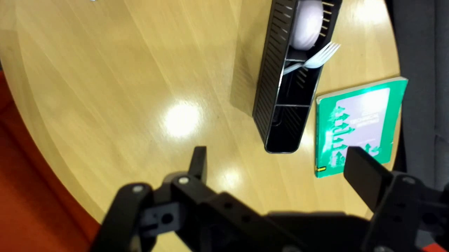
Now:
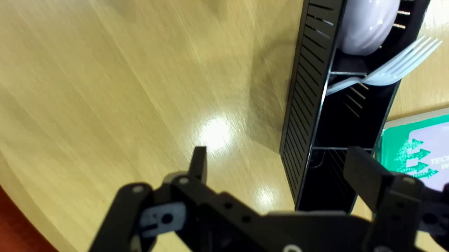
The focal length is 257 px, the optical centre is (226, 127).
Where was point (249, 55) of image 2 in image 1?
[233, 46]
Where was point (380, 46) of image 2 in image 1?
[313, 45]
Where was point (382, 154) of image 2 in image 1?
[320, 117]
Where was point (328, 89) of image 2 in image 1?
[284, 70]
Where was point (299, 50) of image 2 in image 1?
[267, 44]
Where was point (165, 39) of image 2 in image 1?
[176, 33]
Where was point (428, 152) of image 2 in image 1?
[348, 115]
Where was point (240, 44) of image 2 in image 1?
[228, 39]
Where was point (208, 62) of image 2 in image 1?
[205, 50]
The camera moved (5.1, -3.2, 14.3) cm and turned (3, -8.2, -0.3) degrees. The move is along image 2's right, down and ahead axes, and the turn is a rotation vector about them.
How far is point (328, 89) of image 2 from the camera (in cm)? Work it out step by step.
In image 1: (284, 70)
Lens distortion: small
Without the rotation = (284, 70) rotated by (-3, 8.2, 0.3) degrees = (324, 82)
Shift in y = 82 - 89 = -7 px, too small to triangulate
Depth ≈ 25.5 cm
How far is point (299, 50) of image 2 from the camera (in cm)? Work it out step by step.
In image 1: (267, 44)
Lens distortion: small
Without the rotation = (267, 44) rotated by (-3, 8.2, 0.3) degrees = (305, 56)
Shift in x = 305 - 299 = 6 px, too small to triangulate
Depth ≈ 28.3 cm
